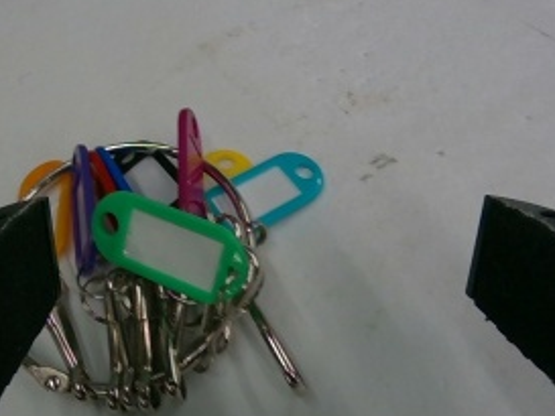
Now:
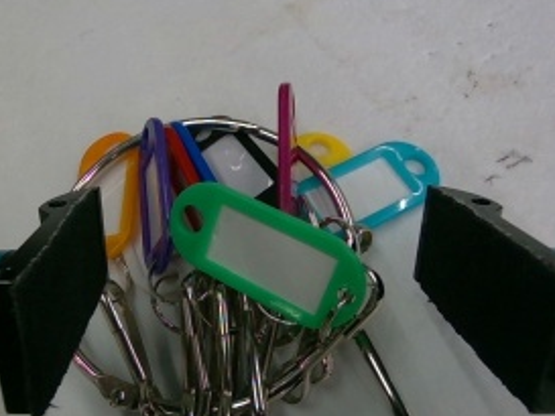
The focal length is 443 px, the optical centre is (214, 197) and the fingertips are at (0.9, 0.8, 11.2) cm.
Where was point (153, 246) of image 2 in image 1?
[82, 253]
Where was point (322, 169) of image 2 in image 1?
[224, 178]
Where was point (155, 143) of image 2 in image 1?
[81, 165]
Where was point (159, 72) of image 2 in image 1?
[89, 106]
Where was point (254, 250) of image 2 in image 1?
[160, 244]
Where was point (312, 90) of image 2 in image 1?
[221, 114]
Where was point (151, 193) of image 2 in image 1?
[80, 209]
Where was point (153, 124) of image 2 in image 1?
[80, 150]
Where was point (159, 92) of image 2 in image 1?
[90, 124]
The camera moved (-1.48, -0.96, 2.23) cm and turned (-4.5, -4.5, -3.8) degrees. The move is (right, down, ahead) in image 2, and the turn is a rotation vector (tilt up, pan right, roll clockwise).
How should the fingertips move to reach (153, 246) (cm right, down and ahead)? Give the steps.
Match in image 1: (82, 253)
Lens distortion: small
Corrected for the turn = (82, 253) rotated by (4.5, 4.5, 3.8) degrees = (118, 210)
Disparity in y = 210 - 246 = -36 px
Pixels from centre = 210 - 197 = 13 px
Depth = (focal length * move down - pixels from centre * move ahead) / disparity = (443 * (-0.96) - 13 * 2.23) / (-36) = (-425.28 - 28.99) / (-36) = -454.27 / (-36) = 12.6 cm
Right of the camera = (x - centre x) * depth / focal length = (153 - 214) * 12.6 / 443 = -1.7 cm
Down from the camera = (y - centre y) * depth / focal length = (246 - 197) * 12.6 / 443 = 1.4 cm
Offset = (right, down, depth) - fingertips = (-1.7, 1.4, 12.6) - (0.9, 0.8, 11.2) = (-2.6, 0.6, 1.4) cm
Is that point where the fingertips would close? maybe
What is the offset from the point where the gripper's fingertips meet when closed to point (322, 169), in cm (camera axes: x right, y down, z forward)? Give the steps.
Match in image 1: (224, 178)
Lens distortion: small
Corrected for the turn = (224, 178) rotated by (4.5, 4.5, 3.8) degrees = (262, 145)
Disparity in x = 262 - 322 = -60 px
Pixels from centre = 262 - 214 = 48 px
Depth = (focal length * move right - pixels from centre * move ahead) / disparity = (443 * (-1.48) - 48 * 2.23) / (-60) = (-655.64 - 107.04) / (-60) = -762.68 / (-60) = 12.7 cm
Right of the camera = (x - centre x) * depth / focal length = (322 - 214) * 12.7 / 443 = 3.1 cm
Down from the camera = (y - centre y) * depth / focal length = (169 - 197) * 12.7 / 443 = -0.8 cm
Offset = (right, down, depth) - fingertips = (3.1, -0.8, 12.7) - (0.9, 0.8, 11.2) = (2.2, -1.6, 1.5) cm
Is that point where the fingertips would close? no
